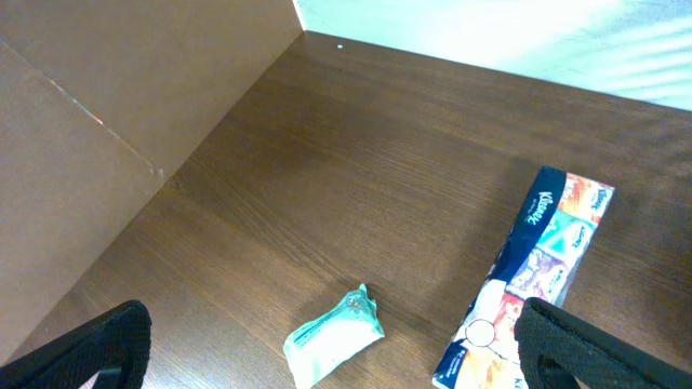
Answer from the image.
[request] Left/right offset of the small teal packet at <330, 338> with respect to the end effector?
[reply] left: 1.7 centimeters
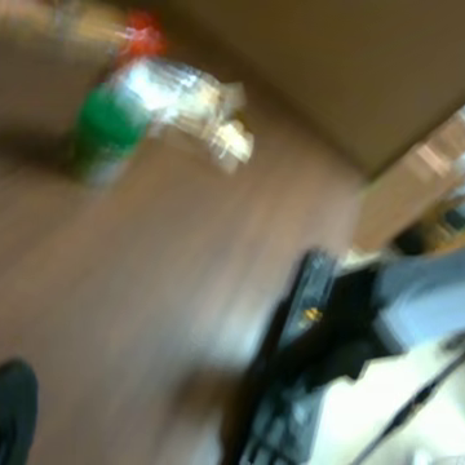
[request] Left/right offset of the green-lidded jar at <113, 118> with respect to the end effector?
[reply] left: 15.9 centimeters
